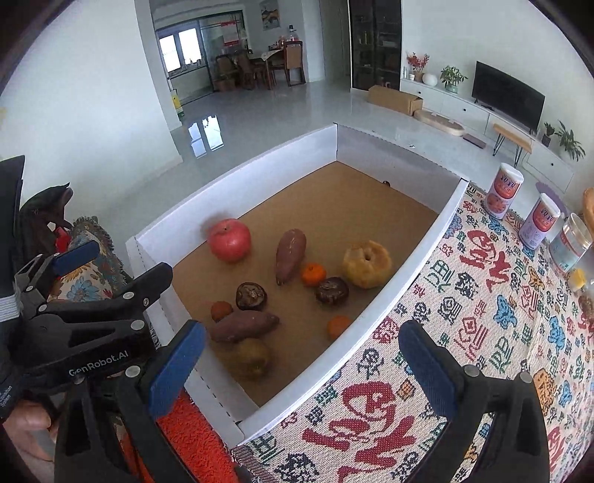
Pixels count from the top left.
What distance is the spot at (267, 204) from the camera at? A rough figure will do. About 43 cm.
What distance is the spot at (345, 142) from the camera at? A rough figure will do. About 46 cm.
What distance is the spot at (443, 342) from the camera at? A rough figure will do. About 25 cm.
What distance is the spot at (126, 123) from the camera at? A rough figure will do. About 111 cm.
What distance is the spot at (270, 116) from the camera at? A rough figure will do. About 220 cm.
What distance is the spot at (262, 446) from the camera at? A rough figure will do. About 20 cm.
